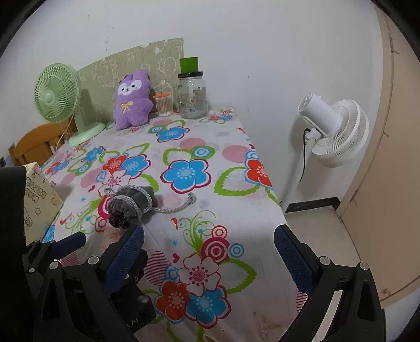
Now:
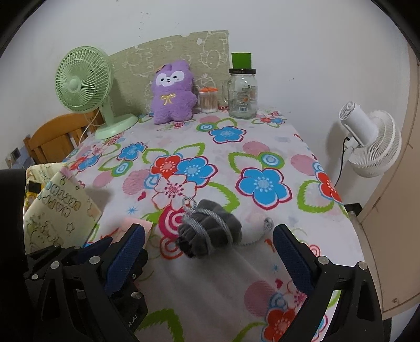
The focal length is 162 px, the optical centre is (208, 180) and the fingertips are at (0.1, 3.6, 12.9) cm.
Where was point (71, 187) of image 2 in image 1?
[39, 180]
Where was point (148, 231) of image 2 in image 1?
[89, 213]
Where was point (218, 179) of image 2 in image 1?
[148, 171]
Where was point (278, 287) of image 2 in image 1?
[175, 261]
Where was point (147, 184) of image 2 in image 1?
[97, 179]
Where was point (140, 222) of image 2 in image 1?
[86, 207]
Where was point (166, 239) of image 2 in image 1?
[100, 218]
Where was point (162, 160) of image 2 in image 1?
[113, 160]
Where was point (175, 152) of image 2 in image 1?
[124, 153]
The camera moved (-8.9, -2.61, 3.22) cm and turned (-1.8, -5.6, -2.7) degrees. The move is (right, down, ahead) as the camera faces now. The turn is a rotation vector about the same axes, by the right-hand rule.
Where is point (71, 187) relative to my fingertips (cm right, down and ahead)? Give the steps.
Same point in image 1: (39, 180)
Lens distortion: too large to triangulate
Depth ≈ 14.5 cm
Right of the camera ≈ -16.8 cm
Down from the camera ≈ 0.8 cm
From the fingertips = (right, down, depth) − fingertips = (-16.8, 0.8, 14.5) − (0.1, 3.6, 12.9) = (-16.9, -2.8, 1.6) cm
Between the fingers? no
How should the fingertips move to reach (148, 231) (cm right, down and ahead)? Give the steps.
Same point in image 1: (89, 213)
Lens distortion: too large to triangulate
Depth ≈ 17.7 cm
Right of the camera ≈ -7.2 cm
Down from the camera ≈ 6.1 cm
From the fingertips = (right, down, depth) − fingertips = (-7.2, 6.1, 17.7) − (0.1, 3.6, 12.9) = (-7.3, 2.5, 4.8) cm
Between the fingers? no
